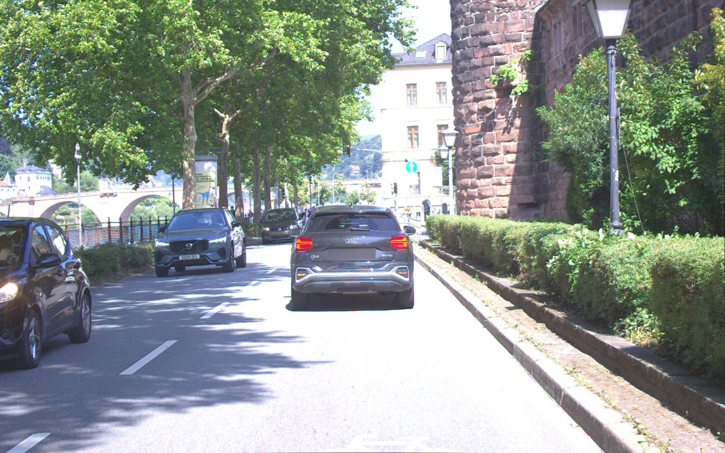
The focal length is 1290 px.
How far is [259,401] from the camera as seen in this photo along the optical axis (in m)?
10.1

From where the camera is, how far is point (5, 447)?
27.7 ft

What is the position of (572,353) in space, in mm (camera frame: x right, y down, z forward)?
(1916, 1177, 11690)

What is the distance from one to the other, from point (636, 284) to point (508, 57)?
4107 cm

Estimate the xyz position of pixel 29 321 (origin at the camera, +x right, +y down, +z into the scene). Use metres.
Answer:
(-3.21, 0.96, 12.58)

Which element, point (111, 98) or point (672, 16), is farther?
point (111, 98)

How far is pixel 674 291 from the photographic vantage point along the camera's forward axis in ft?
29.9

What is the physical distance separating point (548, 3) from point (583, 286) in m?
38.6

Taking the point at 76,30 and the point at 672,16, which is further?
the point at 76,30

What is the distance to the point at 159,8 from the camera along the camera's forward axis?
46610 mm

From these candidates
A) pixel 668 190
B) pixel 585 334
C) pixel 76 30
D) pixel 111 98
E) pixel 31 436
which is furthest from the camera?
pixel 111 98

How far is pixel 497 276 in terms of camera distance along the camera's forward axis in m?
20.9

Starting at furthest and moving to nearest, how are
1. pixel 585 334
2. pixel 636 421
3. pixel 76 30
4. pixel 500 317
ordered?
pixel 76 30 → pixel 500 317 → pixel 585 334 → pixel 636 421

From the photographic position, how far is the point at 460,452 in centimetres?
799

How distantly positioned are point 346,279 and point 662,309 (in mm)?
7212

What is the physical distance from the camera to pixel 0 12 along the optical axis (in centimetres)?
5133

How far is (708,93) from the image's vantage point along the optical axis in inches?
982

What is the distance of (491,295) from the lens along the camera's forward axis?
18.5 metres

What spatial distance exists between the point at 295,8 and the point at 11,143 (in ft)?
47.4

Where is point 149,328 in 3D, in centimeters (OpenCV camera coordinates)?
(-269, 135, 1652)

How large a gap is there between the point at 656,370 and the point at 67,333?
6894mm

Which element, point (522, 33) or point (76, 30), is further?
point (522, 33)

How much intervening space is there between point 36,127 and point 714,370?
165ft
